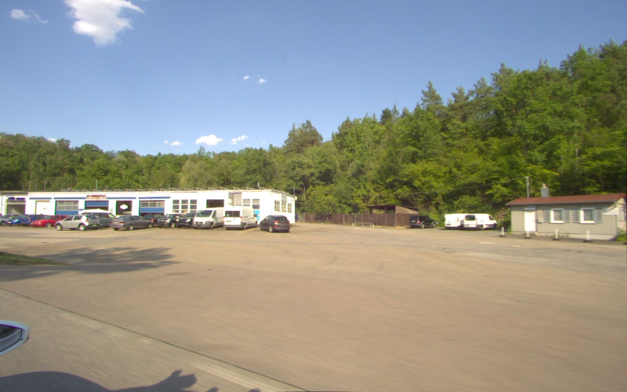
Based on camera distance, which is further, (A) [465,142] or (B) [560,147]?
(A) [465,142]

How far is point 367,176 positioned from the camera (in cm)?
6110

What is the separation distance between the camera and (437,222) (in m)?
46.7

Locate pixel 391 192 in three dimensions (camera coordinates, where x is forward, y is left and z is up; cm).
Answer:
(5938, -1443, 174)

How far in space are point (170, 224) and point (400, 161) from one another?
40276 mm

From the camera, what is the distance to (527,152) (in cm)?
3877

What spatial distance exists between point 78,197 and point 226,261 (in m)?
42.1

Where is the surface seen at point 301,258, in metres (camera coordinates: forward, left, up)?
(13.69, 0.52, -2.34)

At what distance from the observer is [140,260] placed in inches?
495

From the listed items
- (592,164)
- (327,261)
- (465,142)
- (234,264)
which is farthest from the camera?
(465,142)

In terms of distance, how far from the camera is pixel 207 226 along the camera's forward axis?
33829mm

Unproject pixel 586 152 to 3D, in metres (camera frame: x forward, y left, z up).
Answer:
(41.27, -35.07, 6.19)

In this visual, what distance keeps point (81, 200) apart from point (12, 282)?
147ft

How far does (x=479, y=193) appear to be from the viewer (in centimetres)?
4393

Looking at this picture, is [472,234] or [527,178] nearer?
[472,234]

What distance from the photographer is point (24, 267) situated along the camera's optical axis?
8.49 metres

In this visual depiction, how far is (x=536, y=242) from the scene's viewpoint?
25.9 metres

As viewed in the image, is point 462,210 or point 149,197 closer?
point 149,197

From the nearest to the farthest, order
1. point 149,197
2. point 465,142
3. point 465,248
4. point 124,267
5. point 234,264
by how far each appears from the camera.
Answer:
point 124,267, point 234,264, point 465,248, point 149,197, point 465,142

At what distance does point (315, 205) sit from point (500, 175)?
36.5 metres

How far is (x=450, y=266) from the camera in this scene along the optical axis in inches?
498

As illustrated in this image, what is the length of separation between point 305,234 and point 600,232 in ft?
83.7

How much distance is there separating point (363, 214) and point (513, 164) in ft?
84.3
